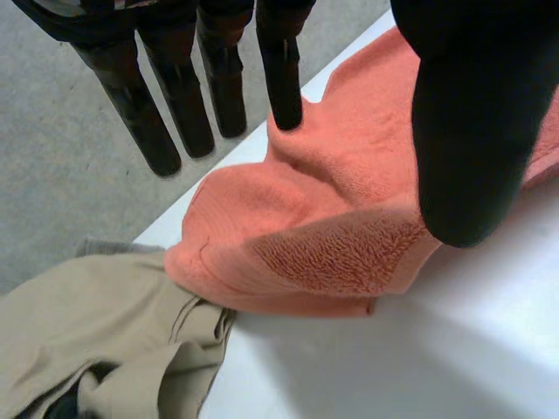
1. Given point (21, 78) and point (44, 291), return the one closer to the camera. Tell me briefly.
Point (44, 291) sits closer.
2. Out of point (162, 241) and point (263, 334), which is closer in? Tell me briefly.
The closer one is point (263, 334).
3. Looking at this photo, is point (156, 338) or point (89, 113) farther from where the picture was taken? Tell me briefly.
Point (89, 113) is farther.
